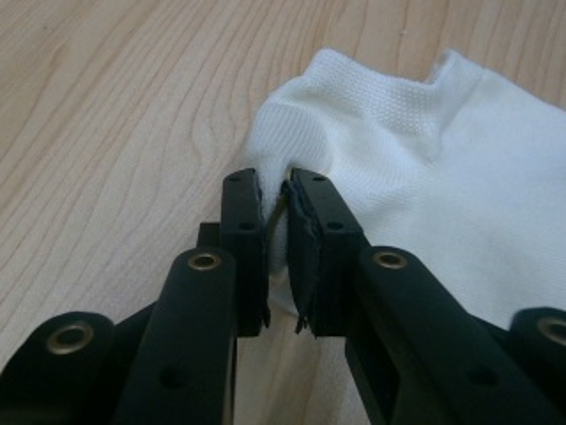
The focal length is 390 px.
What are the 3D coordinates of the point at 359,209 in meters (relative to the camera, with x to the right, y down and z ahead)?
(0.021, -0.001, 0.108)

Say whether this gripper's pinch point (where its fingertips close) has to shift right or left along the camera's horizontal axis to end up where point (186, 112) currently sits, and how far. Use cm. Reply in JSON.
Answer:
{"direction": "left", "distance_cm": 3.5}

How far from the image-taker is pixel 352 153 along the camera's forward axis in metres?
0.118

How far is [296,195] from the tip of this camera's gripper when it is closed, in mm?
16

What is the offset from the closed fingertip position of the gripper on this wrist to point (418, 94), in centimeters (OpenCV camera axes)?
(4.2, -3.8, 0.9)

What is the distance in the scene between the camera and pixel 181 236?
0.122 metres

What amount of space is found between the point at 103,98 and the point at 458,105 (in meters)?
0.126

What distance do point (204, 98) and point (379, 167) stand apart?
0.071 meters

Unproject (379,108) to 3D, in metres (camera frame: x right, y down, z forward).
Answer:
(0.030, -0.032, 0.122)

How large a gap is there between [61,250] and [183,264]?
0.230 ft

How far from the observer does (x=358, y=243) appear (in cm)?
7.9

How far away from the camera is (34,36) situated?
6.02 inches

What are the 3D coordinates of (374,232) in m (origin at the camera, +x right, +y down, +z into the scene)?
(0.025, 0.006, 0.109)

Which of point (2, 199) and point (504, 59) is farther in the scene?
point (504, 59)

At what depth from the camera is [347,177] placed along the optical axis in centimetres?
11.2

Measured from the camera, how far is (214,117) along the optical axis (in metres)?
0.139

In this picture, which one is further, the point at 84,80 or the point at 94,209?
the point at 84,80

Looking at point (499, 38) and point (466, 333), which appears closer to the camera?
point (466, 333)

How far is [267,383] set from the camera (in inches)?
4.18

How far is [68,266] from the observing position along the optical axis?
0.383ft

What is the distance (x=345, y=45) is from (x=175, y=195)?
3.52 inches

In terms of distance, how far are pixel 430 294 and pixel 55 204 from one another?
0.119m

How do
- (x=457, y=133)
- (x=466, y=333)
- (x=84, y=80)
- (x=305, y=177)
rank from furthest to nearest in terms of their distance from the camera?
(x=84, y=80), (x=457, y=133), (x=305, y=177), (x=466, y=333)

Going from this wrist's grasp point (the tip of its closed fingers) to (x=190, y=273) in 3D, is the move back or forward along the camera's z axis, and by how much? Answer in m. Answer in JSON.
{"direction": "back", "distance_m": 0.042}

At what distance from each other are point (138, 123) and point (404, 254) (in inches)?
4.18

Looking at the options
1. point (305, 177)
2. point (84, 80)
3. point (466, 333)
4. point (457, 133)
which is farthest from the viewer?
point (84, 80)

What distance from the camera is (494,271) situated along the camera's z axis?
0.105 metres
